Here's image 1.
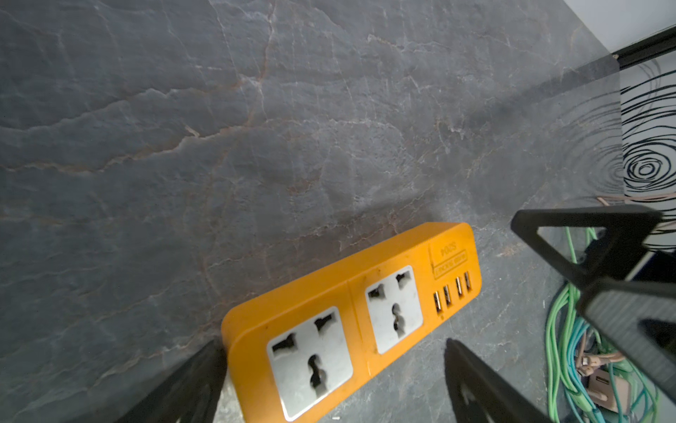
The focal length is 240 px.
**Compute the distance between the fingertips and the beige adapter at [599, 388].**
0.439 metres

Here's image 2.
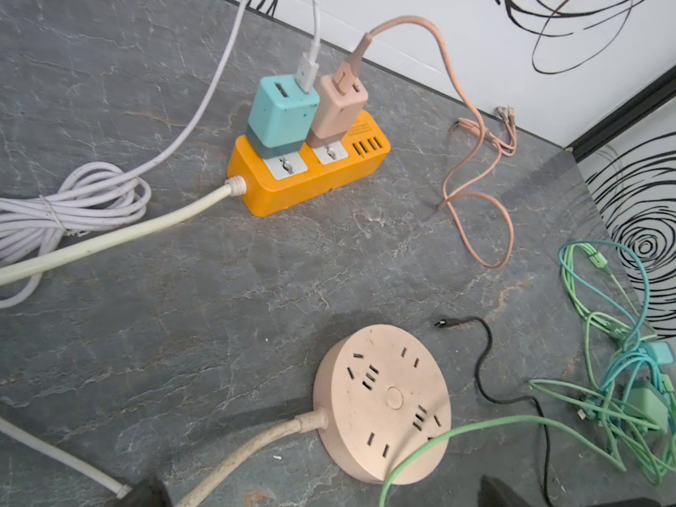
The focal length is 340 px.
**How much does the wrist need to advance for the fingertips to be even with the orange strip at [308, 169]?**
0.225 metres

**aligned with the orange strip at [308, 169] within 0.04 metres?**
no

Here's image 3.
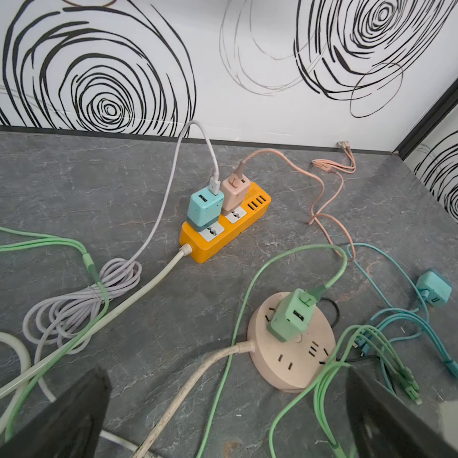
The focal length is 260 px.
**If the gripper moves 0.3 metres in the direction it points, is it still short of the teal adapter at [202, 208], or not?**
no

